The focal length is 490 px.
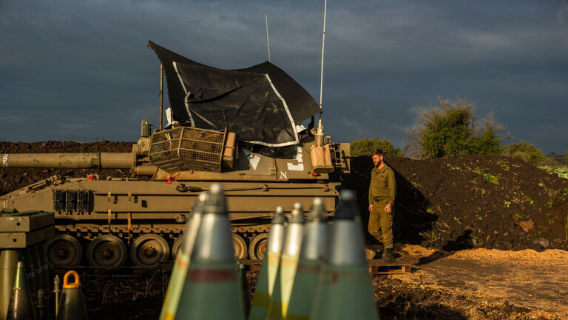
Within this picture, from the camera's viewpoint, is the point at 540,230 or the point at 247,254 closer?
the point at 247,254

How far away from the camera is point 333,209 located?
10547mm

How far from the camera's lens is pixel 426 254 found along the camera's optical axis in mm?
12781

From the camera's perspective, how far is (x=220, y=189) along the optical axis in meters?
1.85

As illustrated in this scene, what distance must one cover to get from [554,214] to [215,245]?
1575 centimetres

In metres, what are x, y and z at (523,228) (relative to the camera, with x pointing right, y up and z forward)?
(7.06, -2.02, 14.44)

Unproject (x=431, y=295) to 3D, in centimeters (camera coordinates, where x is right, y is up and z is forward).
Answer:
(226, -207, 750)

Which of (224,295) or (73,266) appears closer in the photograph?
(224,295)

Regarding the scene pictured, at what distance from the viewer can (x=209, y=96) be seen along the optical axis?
10.8 metres

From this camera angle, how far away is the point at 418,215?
49.6ft

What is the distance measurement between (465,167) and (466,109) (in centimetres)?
1027

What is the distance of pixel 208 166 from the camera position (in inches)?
383

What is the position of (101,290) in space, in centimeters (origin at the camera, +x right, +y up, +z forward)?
(-277, -198, 743)

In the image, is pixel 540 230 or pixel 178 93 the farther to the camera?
pixel 540 230

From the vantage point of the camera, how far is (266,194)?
10133 mm

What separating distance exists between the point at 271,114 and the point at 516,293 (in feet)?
19.3

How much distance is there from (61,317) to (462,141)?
22003 mm

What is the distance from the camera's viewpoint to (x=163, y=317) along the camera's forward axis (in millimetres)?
2100

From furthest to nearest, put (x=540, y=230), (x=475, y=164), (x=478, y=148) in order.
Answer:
1. (x=478, y=148)
2. (x=475, y=164)
3. (x=540, y=230)

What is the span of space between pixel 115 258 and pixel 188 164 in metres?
2.33

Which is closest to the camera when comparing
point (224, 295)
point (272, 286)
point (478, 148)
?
point (224, 295)

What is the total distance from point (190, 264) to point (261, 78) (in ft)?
33.7

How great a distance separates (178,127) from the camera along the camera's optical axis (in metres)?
9.62
